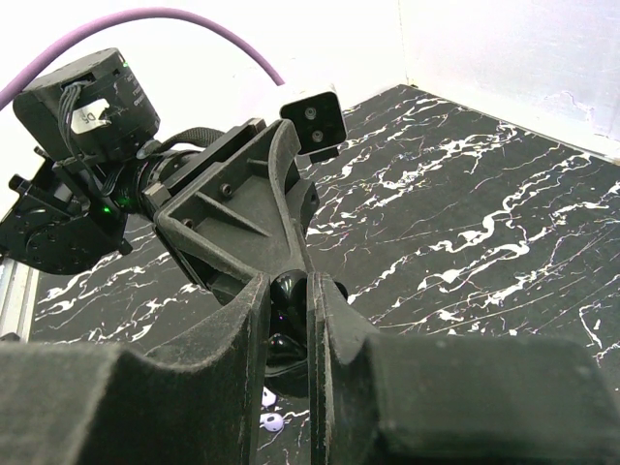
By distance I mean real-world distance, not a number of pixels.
### How far is point (309, 431) from point (572, 161)?
My estimate is 17.1 in.

### Distance from camera to point (537, 155): does it exceed 30 in? Return a boolean.
False

### Not the pixel distance, the real one: how far is point (15, 157) from point (537, 155)?
Looks like 28.8 in.

### Tell me how far into the scene point (309, 431) sits, measured from the camera.
12.0 in.

### How far into the scene is point (253, 66), counting from the camera?
About 24.9 in.

### camera to point (15, 157) distance pls
It's roughly 22.0 in from the lens.

### Q: distance between point (367, 227) and point (212, 164)?
About 11.1 in, straight-line.

### please estimate depth for point (572, 161)
It's about 18.1 in away.

